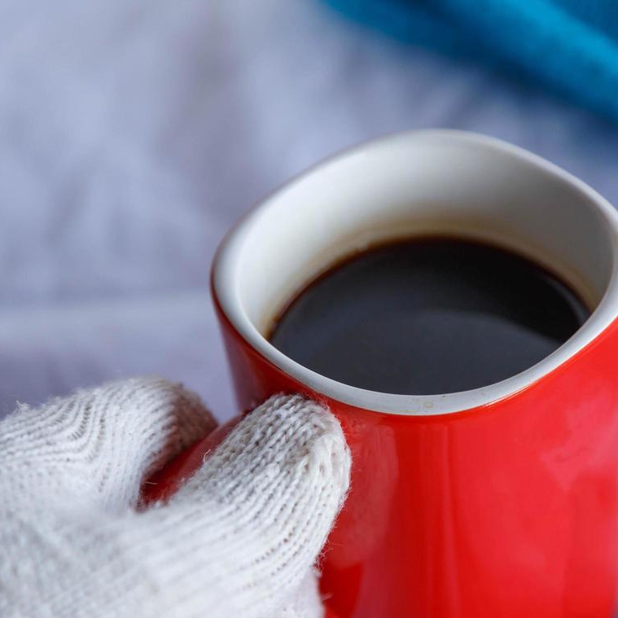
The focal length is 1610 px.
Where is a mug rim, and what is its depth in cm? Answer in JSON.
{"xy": [433, 401], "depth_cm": 27.4}
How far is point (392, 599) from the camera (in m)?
0.310
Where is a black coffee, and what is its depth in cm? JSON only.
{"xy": [427, 317], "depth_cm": 32.9}
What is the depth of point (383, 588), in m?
0.307
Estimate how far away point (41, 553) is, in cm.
25.6
